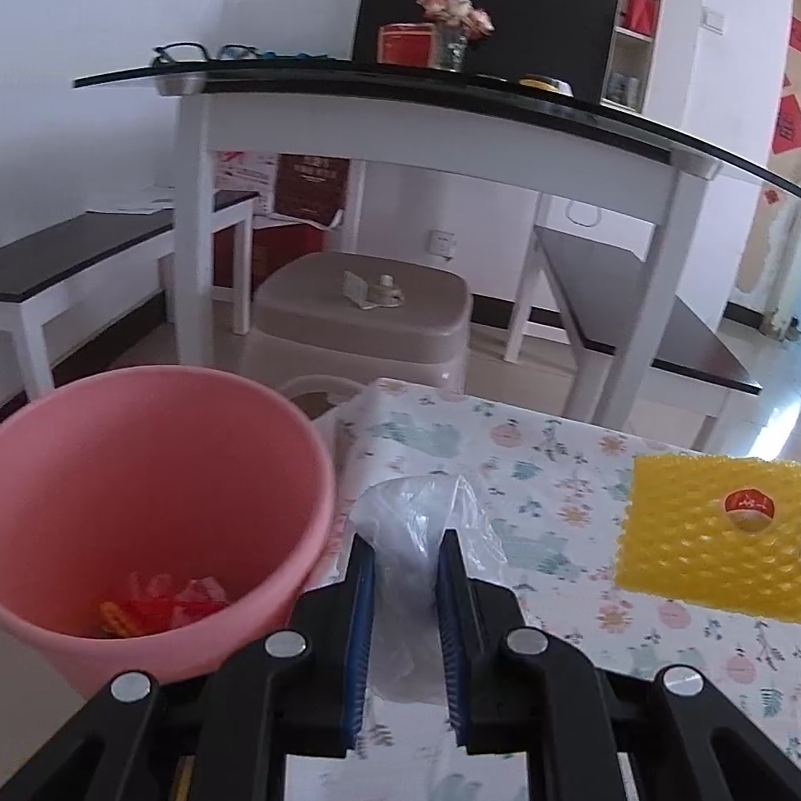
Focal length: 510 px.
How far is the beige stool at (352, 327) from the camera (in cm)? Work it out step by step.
True size ≈ 26.5 cm
Opposite edges: (253, 319), (467, 338)
Apparent size = √((467 − 253)² + (338 − 319)²) = 215 px
Depth = focal length × true size / apparent size = 510 × 26.5 / 215 = 62.9 cm
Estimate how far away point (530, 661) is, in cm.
7.4
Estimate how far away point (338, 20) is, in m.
1.30
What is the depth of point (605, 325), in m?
0.74
